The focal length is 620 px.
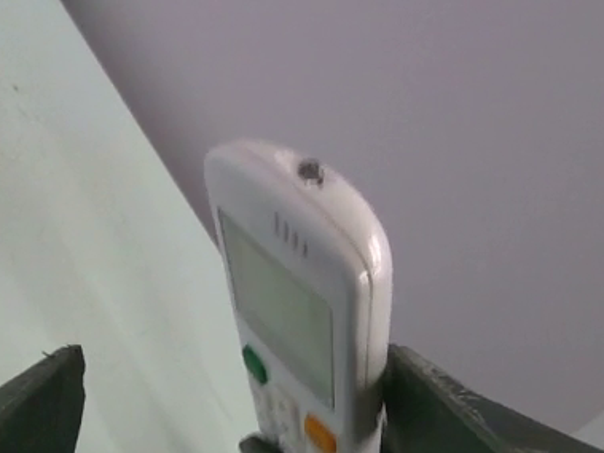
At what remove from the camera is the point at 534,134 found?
2.308 ft

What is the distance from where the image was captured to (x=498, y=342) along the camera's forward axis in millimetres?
758

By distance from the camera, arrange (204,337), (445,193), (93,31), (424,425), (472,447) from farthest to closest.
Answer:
(93,31), (445,193), (204,337), (424,425), (472,447)

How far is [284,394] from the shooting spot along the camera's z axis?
152mm

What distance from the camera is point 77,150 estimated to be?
2.156 ft

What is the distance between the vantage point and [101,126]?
71.7cm

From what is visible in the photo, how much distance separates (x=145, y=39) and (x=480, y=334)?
572 mm

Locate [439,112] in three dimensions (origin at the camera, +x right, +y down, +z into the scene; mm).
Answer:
(152, -127, 731)

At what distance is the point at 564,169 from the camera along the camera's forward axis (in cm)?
70.0

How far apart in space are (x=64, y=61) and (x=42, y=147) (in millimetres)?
163

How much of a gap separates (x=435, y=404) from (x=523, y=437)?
0.020 m

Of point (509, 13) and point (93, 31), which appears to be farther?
point (93, 31)

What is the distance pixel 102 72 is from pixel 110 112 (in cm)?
6.7

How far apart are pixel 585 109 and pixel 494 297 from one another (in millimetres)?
225

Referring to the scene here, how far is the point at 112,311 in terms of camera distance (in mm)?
572

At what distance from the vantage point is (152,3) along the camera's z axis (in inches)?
32.36

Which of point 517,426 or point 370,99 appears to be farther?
point 370,99

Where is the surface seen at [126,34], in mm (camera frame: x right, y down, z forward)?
(-239, -260, 844)

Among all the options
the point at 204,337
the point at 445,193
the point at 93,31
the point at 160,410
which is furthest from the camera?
the point at 93,31

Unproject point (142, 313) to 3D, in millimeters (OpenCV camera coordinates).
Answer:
(-159, 87, 605)

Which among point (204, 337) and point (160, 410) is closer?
point (160, 410)

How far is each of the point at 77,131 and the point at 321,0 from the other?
32.0cm

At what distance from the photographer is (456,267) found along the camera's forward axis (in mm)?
757
